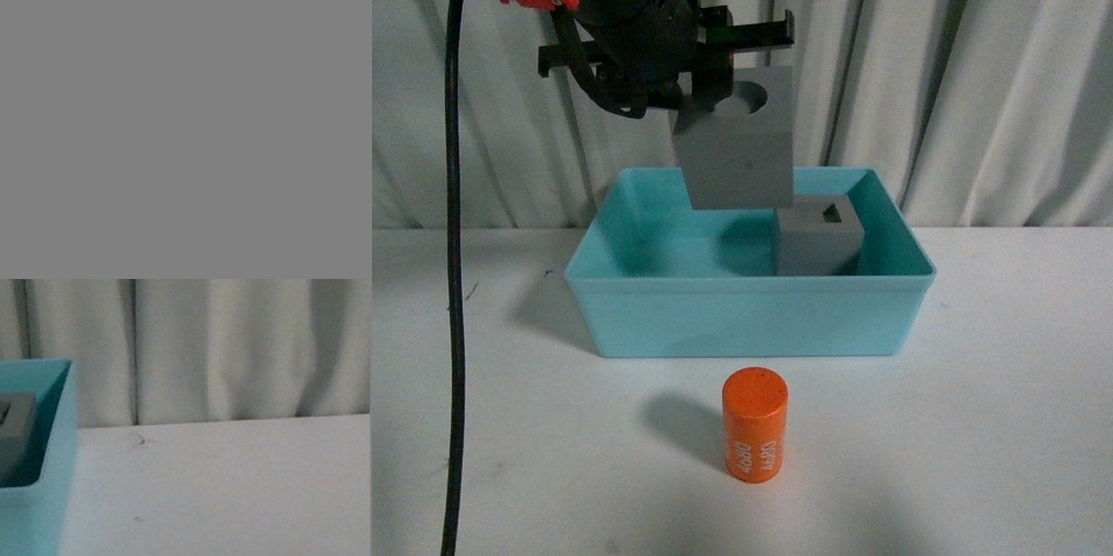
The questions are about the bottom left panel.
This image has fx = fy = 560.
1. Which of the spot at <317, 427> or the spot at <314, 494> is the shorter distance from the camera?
That would be the spot at <314, 494>.
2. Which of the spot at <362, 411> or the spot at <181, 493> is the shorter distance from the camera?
That would be the spot at <181, 493>.
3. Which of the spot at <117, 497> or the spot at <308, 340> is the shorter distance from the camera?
That would be the spot at <117, 497>.
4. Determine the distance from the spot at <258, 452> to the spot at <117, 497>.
Looks like 16.9 cm.
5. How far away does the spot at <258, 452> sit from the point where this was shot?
Roughly 62.5 cm from the viewpoint.
